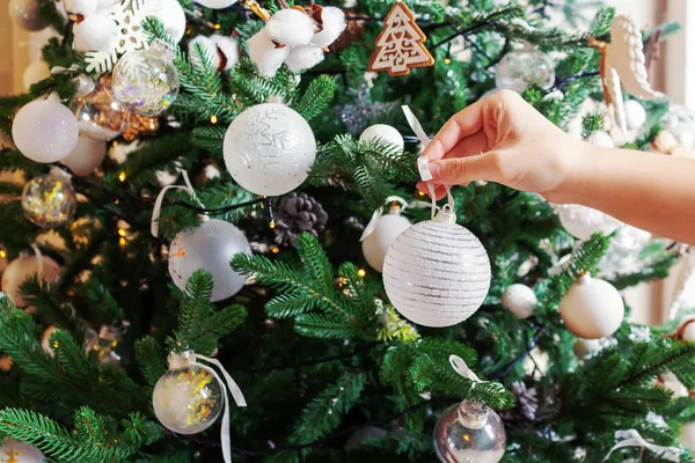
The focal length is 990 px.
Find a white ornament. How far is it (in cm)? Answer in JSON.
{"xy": [626, 67], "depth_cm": 85.1}
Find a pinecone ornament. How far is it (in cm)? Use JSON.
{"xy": [298, 218], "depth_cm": 89.4}
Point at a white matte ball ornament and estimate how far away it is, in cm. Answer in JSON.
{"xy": [437, 272], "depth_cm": 65.9}
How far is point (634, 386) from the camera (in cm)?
81.8
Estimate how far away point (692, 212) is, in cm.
62.3
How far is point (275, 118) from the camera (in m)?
0.702
